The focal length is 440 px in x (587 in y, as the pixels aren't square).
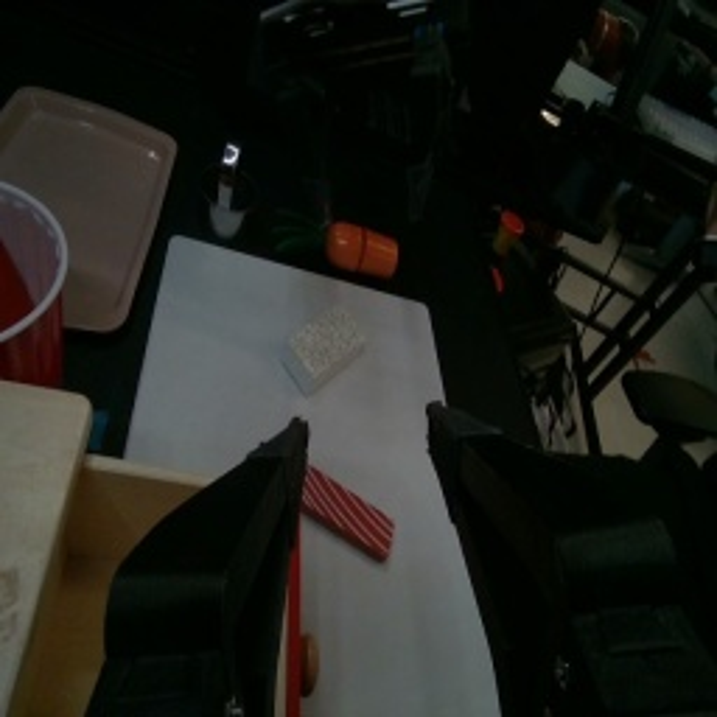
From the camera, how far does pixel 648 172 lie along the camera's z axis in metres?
0.770

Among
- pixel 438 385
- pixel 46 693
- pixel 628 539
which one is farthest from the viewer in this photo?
pixel 438 385

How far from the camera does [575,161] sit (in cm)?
69.7

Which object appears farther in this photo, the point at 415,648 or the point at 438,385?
the point at 438,385

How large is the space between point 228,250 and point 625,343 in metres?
1.595

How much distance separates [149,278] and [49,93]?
7.79 inches

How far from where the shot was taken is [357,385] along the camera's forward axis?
405 mm

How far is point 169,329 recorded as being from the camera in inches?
14.15

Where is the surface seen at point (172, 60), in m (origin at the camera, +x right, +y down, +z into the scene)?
(-0.233, -0.285, 0.545)

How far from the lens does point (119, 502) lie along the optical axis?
218mm

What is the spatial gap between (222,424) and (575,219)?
641mm

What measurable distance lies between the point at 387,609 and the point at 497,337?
29.7 cm

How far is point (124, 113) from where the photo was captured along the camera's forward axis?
1.538 feet

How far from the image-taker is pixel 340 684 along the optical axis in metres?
0.281

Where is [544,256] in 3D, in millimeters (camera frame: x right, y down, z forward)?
(436, -188, 1026)

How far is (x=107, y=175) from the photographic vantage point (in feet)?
1.368

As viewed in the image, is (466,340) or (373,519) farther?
(466,340)

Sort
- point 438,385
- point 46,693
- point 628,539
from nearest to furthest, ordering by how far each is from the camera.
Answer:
point 628,539 < point 46,693 < point 438,385

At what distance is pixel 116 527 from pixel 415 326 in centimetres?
32.3

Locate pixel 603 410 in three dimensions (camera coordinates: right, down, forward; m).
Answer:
(0.989, 0.144, 1.763)

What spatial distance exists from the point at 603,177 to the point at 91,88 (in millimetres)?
711

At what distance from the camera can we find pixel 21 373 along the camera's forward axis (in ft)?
0.722

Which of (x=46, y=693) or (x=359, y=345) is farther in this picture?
(x=359, y=345)
